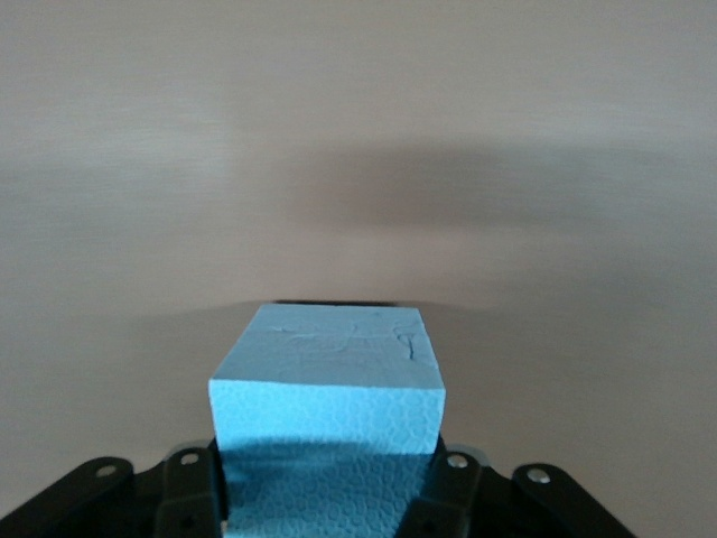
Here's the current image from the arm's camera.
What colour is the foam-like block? The block is light blue.
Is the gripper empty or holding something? Holding something
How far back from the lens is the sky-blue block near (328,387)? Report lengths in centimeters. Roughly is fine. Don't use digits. eleven centimetres
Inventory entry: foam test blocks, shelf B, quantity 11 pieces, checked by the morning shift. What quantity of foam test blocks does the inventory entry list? The entry lists 11 pieces.
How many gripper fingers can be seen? Two
